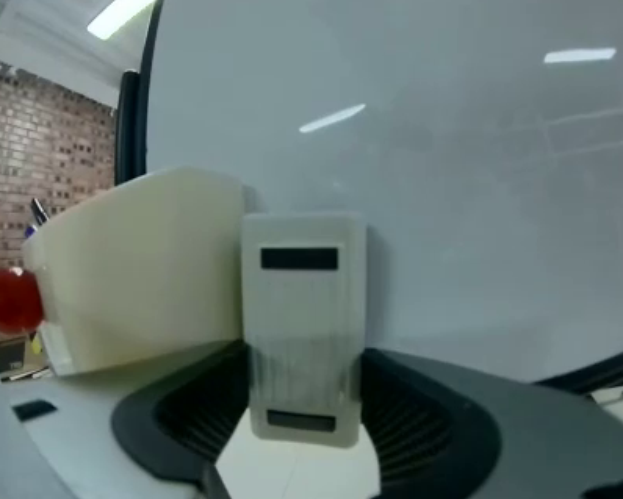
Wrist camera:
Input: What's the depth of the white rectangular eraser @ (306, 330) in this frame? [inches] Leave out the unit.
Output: 3.5
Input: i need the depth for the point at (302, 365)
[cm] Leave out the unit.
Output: 9.1
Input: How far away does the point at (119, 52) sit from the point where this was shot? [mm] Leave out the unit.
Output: 1395
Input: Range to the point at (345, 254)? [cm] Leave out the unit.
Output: 8.4
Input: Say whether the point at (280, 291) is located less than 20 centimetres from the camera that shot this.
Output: Yes.
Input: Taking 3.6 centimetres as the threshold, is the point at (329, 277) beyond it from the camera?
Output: Yes.
